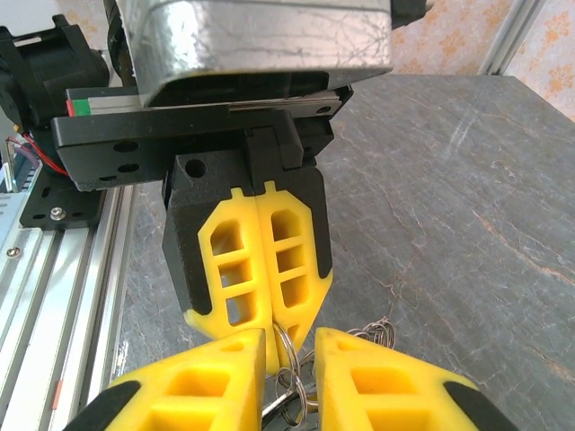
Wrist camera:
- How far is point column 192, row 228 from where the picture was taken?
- About 10.4 centimetres
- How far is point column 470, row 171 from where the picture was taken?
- About 47.6 centimetres
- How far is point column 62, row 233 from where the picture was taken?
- About 34.2 centimetres
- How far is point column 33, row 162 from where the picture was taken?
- About 39.6 centimetres
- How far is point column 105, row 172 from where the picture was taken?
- About 11.1 centimetres
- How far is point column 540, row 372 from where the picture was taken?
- About 29.3 centimetres
